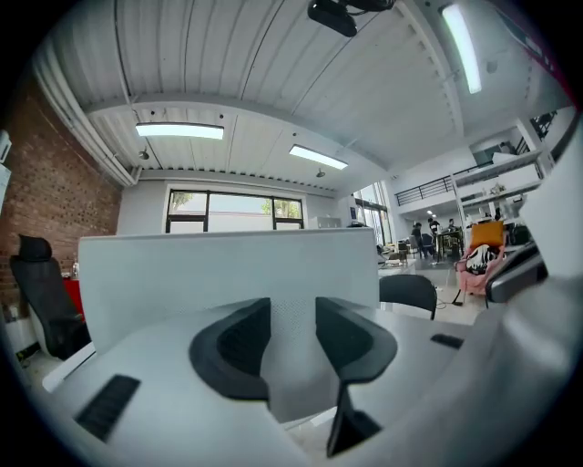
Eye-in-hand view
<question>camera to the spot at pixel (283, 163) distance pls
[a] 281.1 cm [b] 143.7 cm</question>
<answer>[a] 281.1 cm</answer>
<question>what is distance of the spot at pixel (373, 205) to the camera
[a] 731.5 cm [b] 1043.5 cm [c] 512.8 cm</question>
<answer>[c] 512.8 cm</answer>
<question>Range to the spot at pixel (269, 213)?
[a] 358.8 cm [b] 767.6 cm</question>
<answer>[a] 358.8 cm</answer>
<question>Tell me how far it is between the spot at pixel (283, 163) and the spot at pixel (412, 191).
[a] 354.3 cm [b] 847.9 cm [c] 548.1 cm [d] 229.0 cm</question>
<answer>[c] 548.1 cm</answer>
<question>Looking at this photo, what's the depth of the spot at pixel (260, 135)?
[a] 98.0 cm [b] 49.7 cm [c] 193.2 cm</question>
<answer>[c] 193.2 cm</answer>
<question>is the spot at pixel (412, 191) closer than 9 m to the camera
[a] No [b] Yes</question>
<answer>[b] Yes</answer>
